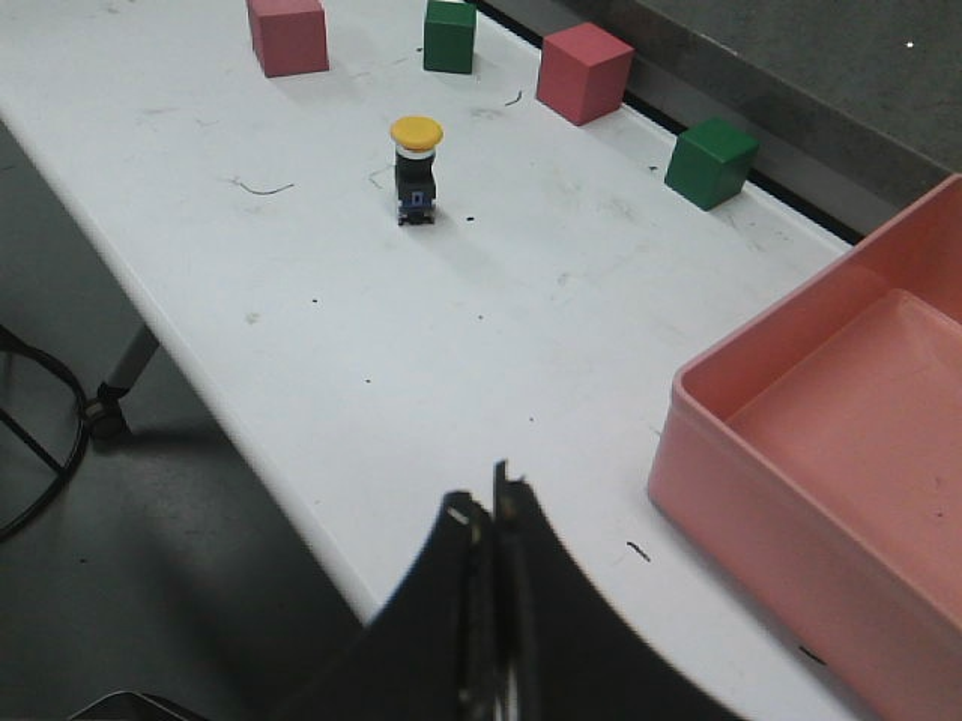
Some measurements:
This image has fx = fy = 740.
- To push the pink bin at <809, 457> off the nearer of the photo's left and right edges, which side of it do I poke, right or left?
- Left.
- Tapping the green cube at <713, 156> on its left edge sends it which way, away from the centre or toward the centre of the image?
- Away from the centre.
